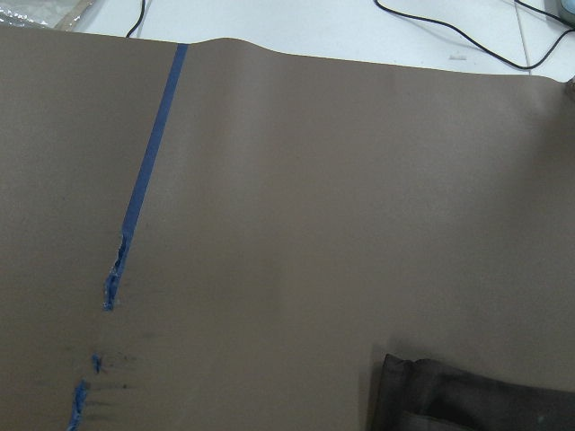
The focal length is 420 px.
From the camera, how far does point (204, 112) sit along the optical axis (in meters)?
0.37

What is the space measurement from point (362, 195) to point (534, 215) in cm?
13.7

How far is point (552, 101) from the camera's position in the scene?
384 millimetres

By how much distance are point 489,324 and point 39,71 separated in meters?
0.43

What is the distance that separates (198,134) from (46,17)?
0.36m

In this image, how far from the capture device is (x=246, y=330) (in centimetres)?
28.6

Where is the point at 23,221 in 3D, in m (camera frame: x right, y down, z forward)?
(-0.200, 0.003, 0.315)

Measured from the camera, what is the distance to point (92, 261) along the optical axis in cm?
30.4

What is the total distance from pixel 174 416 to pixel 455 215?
249 mm

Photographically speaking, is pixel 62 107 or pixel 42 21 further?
pixel 42 21

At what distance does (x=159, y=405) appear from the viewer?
0.26 meters

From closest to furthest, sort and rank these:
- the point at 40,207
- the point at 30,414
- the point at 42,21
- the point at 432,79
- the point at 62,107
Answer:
the point at 30,414
the point at 40,207
the point at 62,107
the point at 432,79
the point at 42,21

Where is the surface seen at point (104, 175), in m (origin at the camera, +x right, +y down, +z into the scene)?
(-0.147, -0.034, 0.335)

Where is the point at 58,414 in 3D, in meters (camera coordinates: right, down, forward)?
(-0.143, 0.123, 0.260)

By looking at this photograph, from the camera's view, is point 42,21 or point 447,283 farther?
point 42,21

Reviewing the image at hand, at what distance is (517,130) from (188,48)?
312 mm

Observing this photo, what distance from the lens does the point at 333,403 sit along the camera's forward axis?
268 mm

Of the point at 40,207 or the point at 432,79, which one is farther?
the point at 432,79

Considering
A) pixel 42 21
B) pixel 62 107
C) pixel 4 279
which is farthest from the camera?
pixel 42 21

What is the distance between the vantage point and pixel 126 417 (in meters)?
0.26

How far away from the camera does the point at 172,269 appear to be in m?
0.30

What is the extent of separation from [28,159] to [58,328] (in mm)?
147

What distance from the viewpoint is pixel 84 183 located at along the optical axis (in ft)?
1.09
